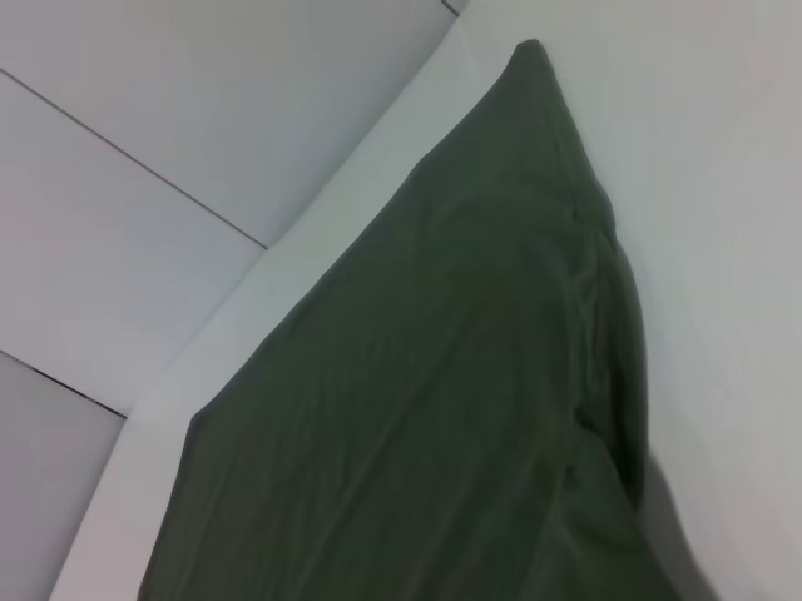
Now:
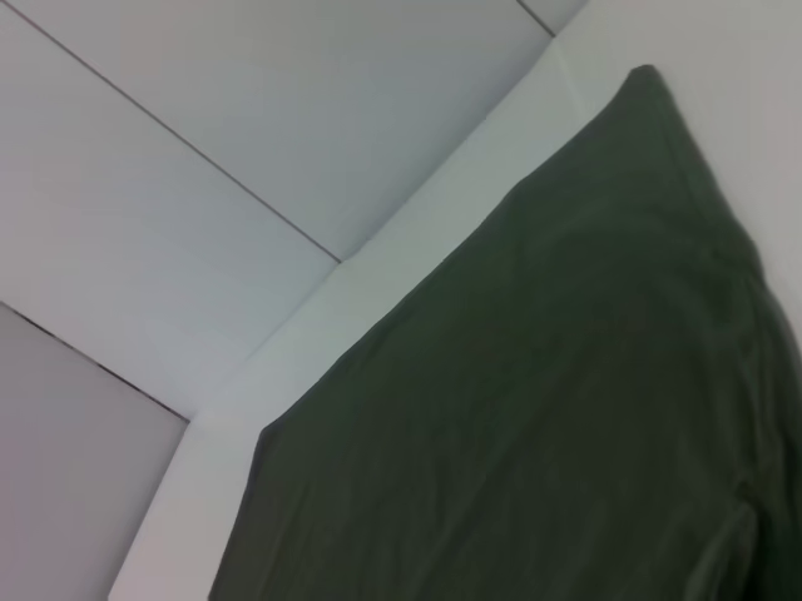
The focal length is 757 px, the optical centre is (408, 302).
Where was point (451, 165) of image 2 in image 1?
[367, 147]
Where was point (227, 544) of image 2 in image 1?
[159, 527]
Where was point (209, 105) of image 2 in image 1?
[122, 97]
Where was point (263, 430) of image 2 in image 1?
[195, 415]
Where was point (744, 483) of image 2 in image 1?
[582, 412]
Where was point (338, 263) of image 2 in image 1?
[265, 250]
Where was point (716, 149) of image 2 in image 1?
[582, 116]
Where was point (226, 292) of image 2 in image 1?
[154, 284]
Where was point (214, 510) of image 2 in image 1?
[149, 498]
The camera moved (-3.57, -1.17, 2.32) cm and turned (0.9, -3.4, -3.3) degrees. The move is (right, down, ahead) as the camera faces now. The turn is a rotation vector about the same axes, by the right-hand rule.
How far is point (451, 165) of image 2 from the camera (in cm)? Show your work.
In image 1: (367, 147)
Lens distortion: small
With the camera's turn undone = (367, 147) rotated by (-0.9, 3.4, 3.3) degrees = (421, 159)
Parallax in x = 421 − 451 = -30 px
Pixels from centre = 421 − 408 = 13 px
Depth = (focal length × move right − pixels from centre × move ahead) / parallax = (757 × (-3.57) − 13 × 2.32) / (-30) = (-2702.49 − 30.16) / (-30) = -2732.65 / (-30) = 91.1 cm
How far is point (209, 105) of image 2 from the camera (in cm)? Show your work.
In image 1: (122, 97)
Lens distortion: small
With the camera's turn undone = (122, 97) rotated by (-0.9, 3.4, 3.3) degrees = (185, 99)
Parallax in x = 185 − 209 = -24 px
Pixels from centre = 185 − 408 = -223 px
Depth = (focal length × move right − pixels from centre × move ahead) / parallax = (757 × (-3.57) − (-223) × 2.32) / (-24) = (-2702.49 − (-517.36)) / (-24) = -2185.13 / (-24) = 91.0 cm
